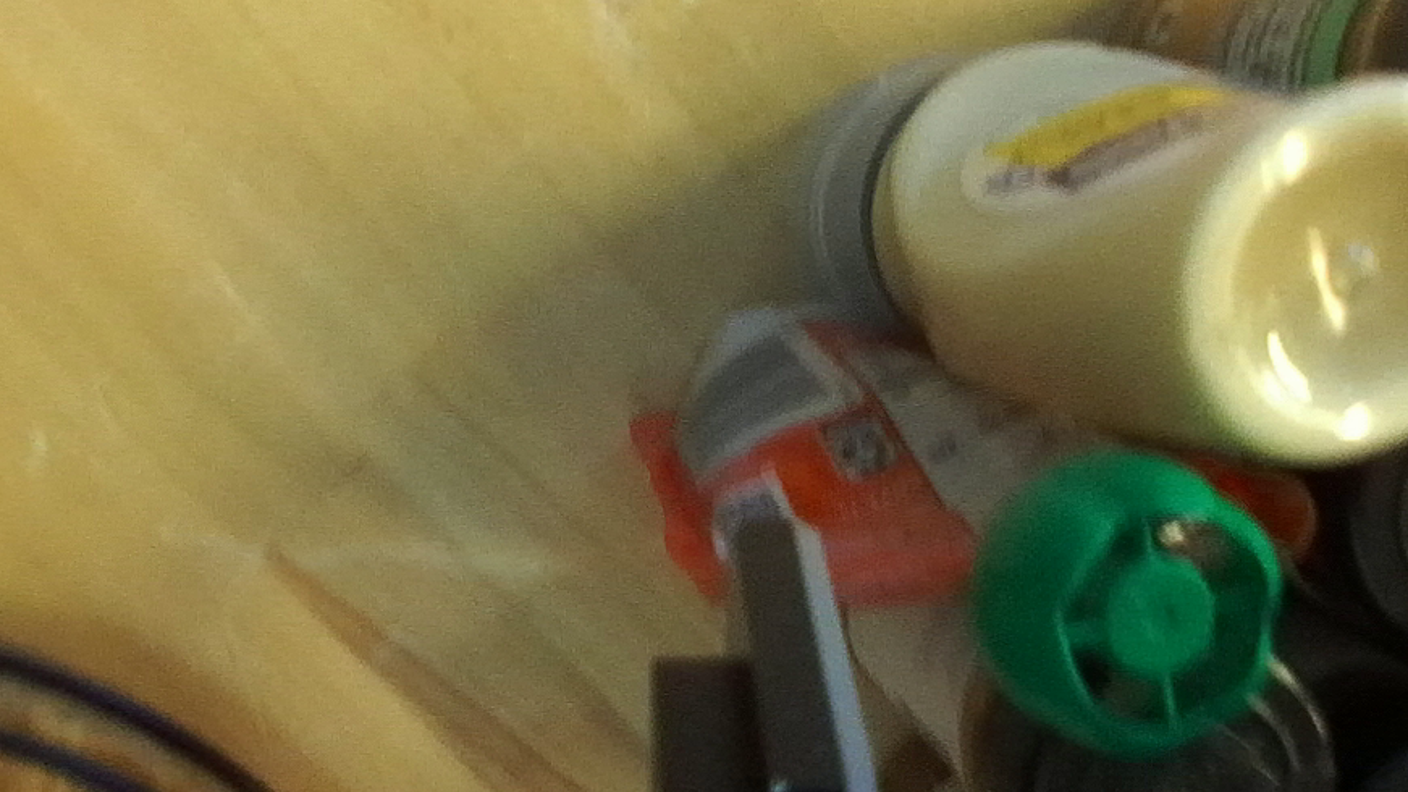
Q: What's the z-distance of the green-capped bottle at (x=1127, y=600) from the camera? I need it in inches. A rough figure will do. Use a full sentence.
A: Seen from the camera, the green-capped bottle at (x=1127, y=600) lies at a depth of 7 in.
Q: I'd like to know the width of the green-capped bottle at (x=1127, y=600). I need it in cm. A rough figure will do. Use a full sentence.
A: A grasp on the green-capped bottle at (x=1127, y=600) requires a jaw opening of about 3 cm.
